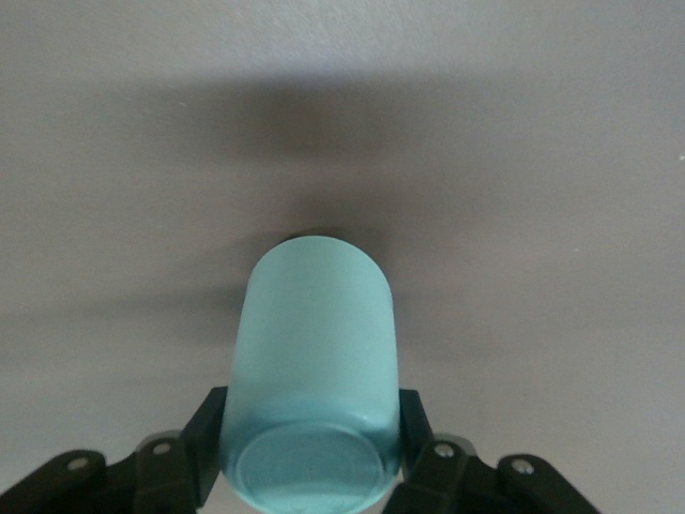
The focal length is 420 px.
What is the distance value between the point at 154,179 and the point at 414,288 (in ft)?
0.429

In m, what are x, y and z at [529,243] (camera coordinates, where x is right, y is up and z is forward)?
(0.088, 0.007, 0.198)

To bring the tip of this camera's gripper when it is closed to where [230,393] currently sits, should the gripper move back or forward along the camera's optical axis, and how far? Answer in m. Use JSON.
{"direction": "back", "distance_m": 0.030}

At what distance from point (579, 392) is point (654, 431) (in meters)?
0.066

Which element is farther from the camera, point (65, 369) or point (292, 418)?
point (65, 369)

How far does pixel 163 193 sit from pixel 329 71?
3.50 inches

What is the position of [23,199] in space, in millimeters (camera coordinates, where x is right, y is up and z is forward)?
(-143, 26, 182)

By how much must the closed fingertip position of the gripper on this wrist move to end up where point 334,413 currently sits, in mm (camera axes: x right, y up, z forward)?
(8, 16, -48)

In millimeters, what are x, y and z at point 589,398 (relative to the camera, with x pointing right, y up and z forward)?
(145, -83, 244)

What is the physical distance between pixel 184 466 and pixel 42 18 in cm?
16.5

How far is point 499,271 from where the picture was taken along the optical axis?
0.205 m

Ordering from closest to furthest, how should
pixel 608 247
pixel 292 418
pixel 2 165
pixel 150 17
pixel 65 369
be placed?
pixel 292 418 → pixel 150 17 → pixel 2 165 → pixel 608 247 → pixel 65 369

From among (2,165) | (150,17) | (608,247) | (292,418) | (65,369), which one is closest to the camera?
(292,418)

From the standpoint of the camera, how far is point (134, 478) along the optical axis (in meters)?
0.107

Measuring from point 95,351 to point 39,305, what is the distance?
3.6 cm

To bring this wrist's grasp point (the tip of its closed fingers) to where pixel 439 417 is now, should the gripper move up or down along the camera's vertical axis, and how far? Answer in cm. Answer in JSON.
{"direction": "down", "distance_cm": 3.5}

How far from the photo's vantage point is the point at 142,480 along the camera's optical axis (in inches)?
3.99

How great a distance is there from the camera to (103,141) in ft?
0.564

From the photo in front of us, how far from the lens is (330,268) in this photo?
0.166 metres

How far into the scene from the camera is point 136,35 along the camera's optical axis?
15.5 centimetres

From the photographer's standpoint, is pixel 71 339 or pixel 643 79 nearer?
pixel 643 79

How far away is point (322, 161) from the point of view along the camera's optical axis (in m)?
0.178

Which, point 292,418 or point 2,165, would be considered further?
point 2,165

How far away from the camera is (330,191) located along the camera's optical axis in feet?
0.604

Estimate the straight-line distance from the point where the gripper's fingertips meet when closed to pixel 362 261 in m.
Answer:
0.063

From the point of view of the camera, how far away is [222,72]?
0.162m

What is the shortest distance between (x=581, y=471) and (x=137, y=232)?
30.8cm
